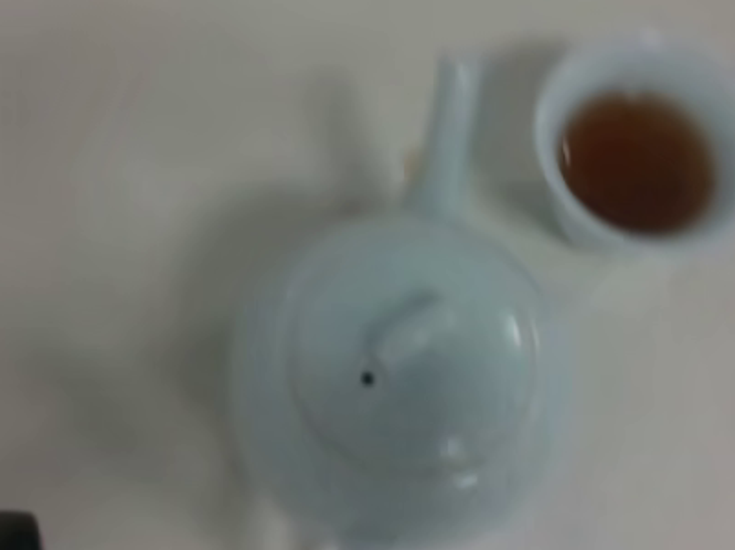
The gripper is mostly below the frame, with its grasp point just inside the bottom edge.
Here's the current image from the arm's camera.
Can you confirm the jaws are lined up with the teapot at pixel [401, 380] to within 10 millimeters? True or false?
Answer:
false
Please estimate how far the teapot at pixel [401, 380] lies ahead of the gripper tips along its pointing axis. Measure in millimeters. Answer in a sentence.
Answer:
Along the tool axis, the teapot at pixel [401, 380] sits beyond the tool tip by 80 millimeters.
